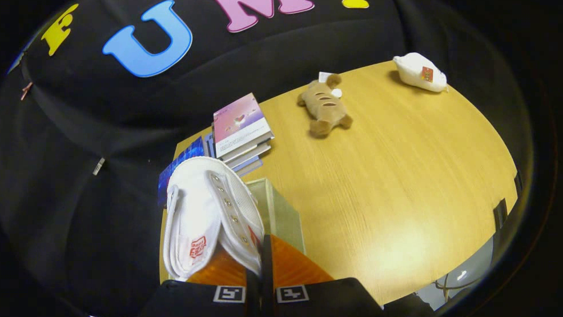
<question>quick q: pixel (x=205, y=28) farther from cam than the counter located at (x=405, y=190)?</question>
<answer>yes</answer>
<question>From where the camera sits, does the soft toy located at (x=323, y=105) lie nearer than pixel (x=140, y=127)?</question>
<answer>yes</answer>
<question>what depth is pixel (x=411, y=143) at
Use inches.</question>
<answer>approx. 15.2 inches</answer>
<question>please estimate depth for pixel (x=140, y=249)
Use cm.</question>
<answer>approx. 60.5 centimeters</answer>
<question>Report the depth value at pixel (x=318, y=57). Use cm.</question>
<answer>approx. 64.4 centimeters</answer>
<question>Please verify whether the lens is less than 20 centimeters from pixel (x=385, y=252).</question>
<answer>no</answer>
